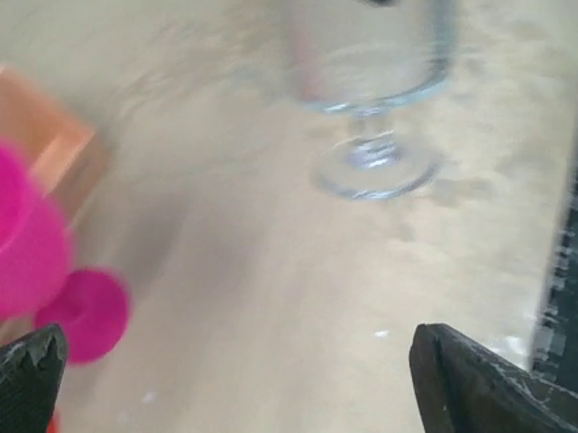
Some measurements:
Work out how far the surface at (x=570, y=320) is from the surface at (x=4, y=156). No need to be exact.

36 centimeters

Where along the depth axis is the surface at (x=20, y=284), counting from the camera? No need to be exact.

28 centimeters

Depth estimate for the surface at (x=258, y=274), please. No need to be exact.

42 centimeters

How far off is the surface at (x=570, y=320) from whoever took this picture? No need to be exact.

38 centimeters

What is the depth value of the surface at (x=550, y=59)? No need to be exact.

49 centimeters

